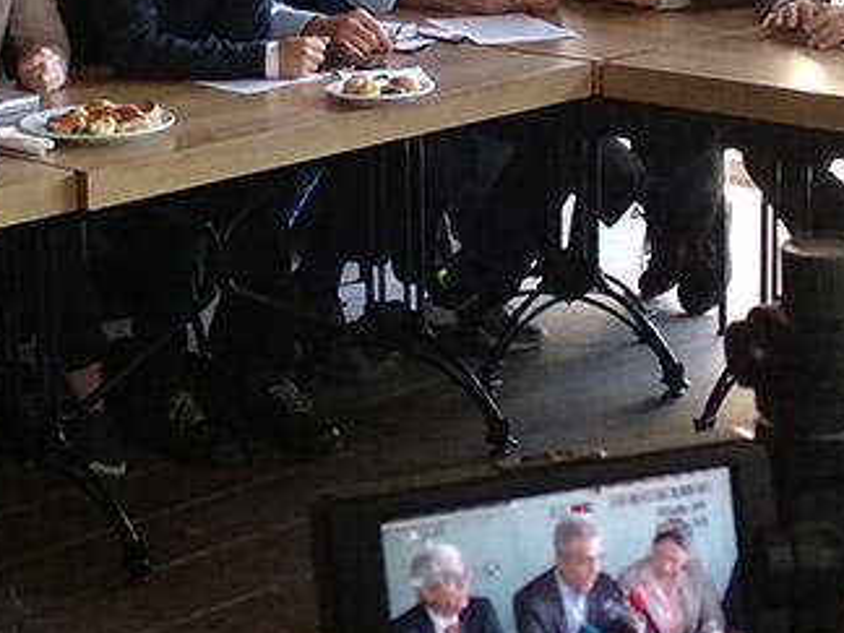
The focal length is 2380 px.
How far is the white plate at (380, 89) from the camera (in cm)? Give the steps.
Opposite edges: (325, 91), (436, 85)
Actual span ~ 18.4 cm
Span in pixels = sqrt((436 - 325)**2 + (91 - 85)**2) = 111 px
Distance = focal length * actual span / span in pixels = 2380 * 18.4 / 111 = 394.5 cm
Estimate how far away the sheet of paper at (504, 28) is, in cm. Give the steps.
Opposite edges: (416, 31), (573, 31)
Actual span ~ 29.8 cm
Span in pixels = 573 - 416 = 157 px
Distance = focal length * actual span / span in pixels = 2380 * 29.8 / 157 = 451.7 cm
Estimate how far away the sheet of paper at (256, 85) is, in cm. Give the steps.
Opposite edges: (201, 87), (334, 77)
Actual span ~ 23.0 cm
Span in pixels = sqrt((334 - 201)**2 + (87 - 77)**2) = 133 px
Distance = focal length * actual span / span in pixels = 2380 * 23.0 / 133 = 411.6 cm
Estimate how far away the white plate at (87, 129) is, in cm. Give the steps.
Opposite edges: (17, 126), (176, 120)
Actual span ~ 24.8 cm
Span in pixels = sqrt((176 - 17)**2 + (126 - 120)**2) = 159 px
Distance = focal length * actual span / span in pixels = 2380 * 24.8 / 159 = 371.2 cm
